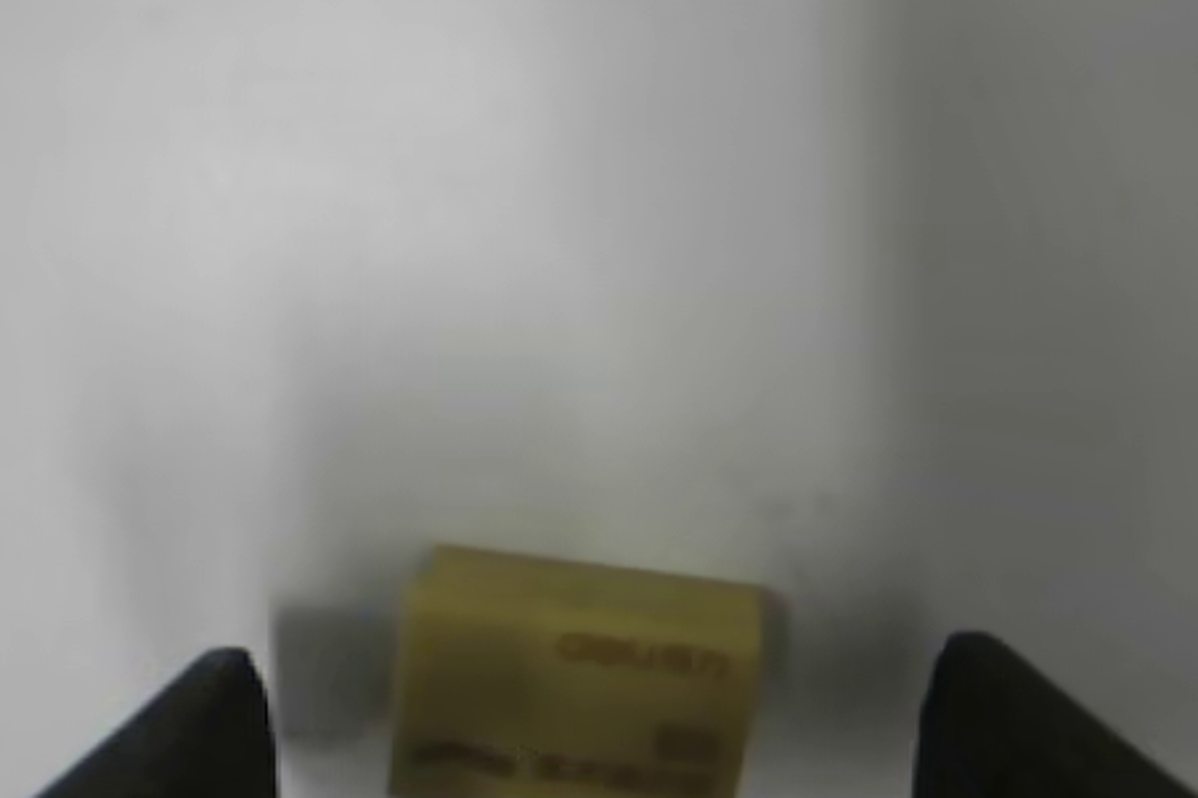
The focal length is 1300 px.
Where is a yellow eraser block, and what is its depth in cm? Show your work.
Position in the image: (563, 690)
Edge pixels: (398, 668), (752, 714)
Size in the image = sqrt((752 - 398)**2 + (714 - 668)**2) = 357 px
Actual size ~ 3.0 cm
Depth = focal length * actual size / size in the image = 1300 * 3.0 / 357 = 10.9 cm
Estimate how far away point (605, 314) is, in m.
0.108
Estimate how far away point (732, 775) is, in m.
0.111
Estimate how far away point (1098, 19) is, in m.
0.099
